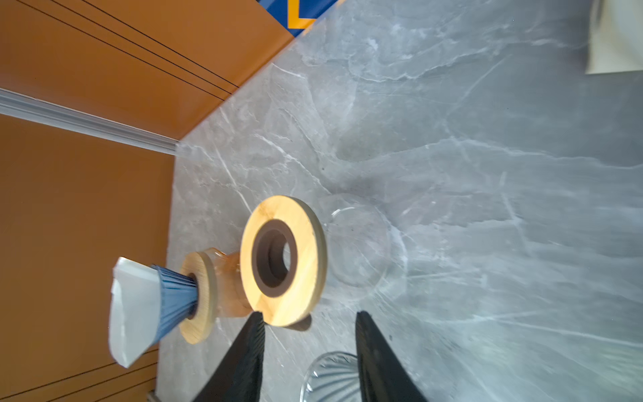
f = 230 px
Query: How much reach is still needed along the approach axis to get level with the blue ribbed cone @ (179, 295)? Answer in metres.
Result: About 0.150m
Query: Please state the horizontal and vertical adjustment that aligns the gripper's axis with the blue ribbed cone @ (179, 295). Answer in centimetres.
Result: Left by 17.4cm; down by 15.8cm
